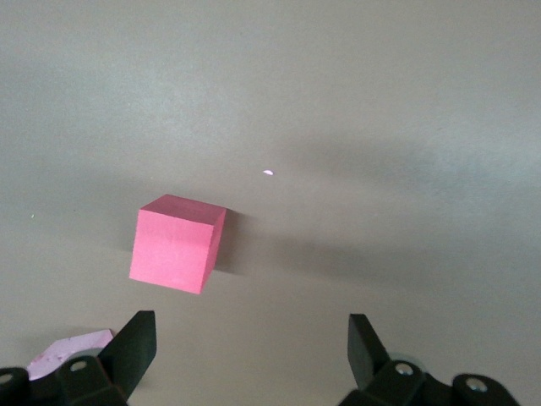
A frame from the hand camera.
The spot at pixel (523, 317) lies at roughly 12.6 inches from the camera.
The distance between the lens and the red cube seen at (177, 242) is 10.1 inches.
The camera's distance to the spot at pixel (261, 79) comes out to 11.1 inches.
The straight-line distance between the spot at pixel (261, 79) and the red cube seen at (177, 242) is 6.1 inches.
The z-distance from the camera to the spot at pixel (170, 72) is 11.2 inches.
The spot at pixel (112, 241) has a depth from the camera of 12.6 inches.
